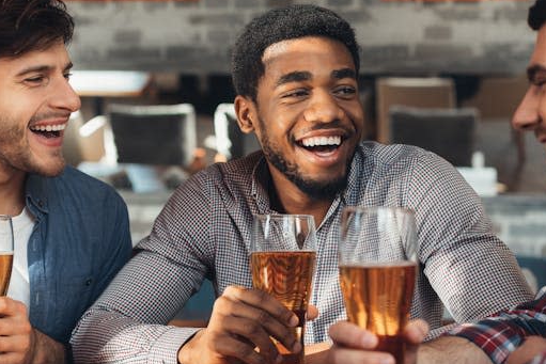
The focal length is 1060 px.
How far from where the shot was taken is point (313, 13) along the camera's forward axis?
2023 mm

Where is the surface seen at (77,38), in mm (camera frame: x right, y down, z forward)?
(-1143, -837, 6224)

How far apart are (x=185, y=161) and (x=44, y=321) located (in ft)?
13.1

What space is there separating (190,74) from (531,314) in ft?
15.5

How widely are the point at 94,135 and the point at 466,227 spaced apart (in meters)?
4.50

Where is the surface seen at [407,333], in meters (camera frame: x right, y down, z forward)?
(0.15, 0.17, 1.21)

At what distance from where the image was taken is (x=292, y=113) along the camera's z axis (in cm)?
199

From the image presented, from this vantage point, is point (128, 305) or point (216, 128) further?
point (216, 128)

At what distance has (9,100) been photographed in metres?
2.04

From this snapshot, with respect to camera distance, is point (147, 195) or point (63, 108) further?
point (147, 195)

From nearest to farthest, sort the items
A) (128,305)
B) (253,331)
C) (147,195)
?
1. (253,331)
2. (128,305)
3. (147,195)

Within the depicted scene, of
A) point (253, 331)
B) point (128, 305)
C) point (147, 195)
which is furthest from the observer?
point (147, 195)

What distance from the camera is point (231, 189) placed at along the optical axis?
2092 mm

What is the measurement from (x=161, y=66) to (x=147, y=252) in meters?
4.25

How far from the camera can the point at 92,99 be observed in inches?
245

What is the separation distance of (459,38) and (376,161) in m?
4.11

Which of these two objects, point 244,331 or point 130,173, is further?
point 130,173

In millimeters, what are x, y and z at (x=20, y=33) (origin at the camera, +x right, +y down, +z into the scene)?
(-477, -281, 2015)

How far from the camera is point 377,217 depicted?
1192 millimetres

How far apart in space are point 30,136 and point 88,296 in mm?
331

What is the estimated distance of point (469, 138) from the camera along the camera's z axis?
571 cm

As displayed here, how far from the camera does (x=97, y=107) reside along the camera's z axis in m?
6.23

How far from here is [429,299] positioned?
198cm
